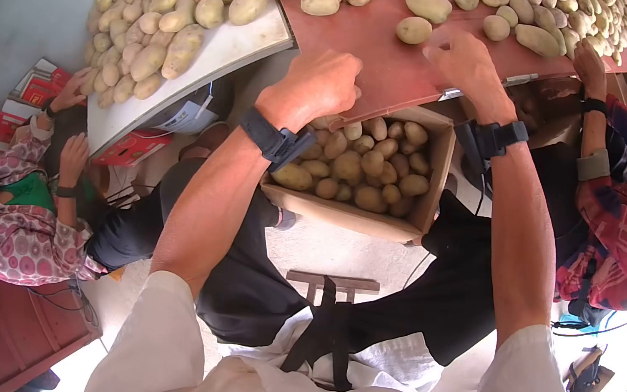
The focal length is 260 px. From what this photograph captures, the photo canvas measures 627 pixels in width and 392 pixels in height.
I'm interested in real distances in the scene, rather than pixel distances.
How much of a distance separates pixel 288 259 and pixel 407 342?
1.756 feet

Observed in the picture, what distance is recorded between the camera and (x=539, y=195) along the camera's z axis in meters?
0.193

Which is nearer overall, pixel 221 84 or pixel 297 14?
pixel 297 14

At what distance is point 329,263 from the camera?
2.667 ft

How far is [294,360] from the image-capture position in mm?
347

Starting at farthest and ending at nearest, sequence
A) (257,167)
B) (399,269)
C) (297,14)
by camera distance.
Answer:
(399,269) > (297,14) > (257,167)

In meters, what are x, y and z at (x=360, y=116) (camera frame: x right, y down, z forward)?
(0.072, -0.123, 0.377)

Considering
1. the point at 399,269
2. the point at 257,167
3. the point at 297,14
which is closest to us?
the point at 257,167

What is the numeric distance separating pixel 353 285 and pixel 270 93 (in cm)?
68.2

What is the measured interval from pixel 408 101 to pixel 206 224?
13.47 inches

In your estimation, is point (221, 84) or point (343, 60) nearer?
point (343, 60)

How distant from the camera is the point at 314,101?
23.8 cm

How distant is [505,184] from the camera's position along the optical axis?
221 millimetres

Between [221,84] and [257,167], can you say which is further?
[221,84]

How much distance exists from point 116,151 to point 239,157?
76.8cm

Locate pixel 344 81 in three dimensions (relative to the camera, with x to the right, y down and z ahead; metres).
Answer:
(0.033, -0.124, 0.258)

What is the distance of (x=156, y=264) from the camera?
242 mm

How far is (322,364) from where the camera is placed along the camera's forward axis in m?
0.356

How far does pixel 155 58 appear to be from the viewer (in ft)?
1.198

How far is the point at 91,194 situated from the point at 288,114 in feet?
2.491

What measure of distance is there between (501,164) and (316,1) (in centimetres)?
36.2

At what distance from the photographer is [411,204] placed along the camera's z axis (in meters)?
0.655

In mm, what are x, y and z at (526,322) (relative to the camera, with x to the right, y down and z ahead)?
(226, 134, 174)
